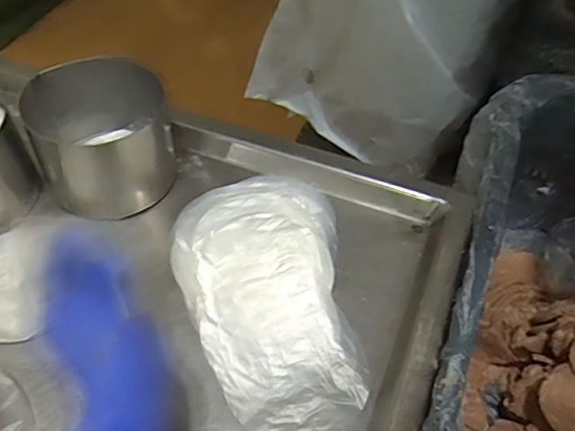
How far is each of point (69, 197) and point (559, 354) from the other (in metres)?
0.542

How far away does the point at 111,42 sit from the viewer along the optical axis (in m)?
2.383

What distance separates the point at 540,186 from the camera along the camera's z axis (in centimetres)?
73.8

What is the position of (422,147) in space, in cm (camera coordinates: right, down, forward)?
(23.8, -12.0, 93.3)

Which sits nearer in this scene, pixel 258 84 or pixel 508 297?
pixel 508 297

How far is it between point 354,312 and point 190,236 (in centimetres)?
17.5

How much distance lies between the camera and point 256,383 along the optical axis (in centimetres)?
44.7

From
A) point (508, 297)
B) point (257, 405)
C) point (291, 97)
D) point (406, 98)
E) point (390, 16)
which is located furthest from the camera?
point (291, 97)

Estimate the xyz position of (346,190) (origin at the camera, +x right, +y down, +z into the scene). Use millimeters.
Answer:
(65, -27, 582)

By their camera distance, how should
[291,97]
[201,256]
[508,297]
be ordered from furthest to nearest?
1. [291,97]
2. [508,297]
3. [201,256]

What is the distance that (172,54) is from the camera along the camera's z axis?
2.405m

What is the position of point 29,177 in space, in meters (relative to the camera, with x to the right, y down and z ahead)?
(-0.286, -0.042, 0.563)

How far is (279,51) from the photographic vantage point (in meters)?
0.985

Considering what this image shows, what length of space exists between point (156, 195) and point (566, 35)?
571 millimetres

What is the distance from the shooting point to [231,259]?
19.51 inches

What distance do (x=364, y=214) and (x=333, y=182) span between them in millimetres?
51

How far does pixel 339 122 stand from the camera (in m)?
1.036

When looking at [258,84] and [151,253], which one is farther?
[258,84]

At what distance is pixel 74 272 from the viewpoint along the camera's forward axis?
36.8cm

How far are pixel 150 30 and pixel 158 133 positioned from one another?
205.1cm

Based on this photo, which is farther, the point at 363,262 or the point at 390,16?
the point at 390,16

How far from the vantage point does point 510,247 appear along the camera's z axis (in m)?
0.767

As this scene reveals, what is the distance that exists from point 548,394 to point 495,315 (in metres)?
0.146
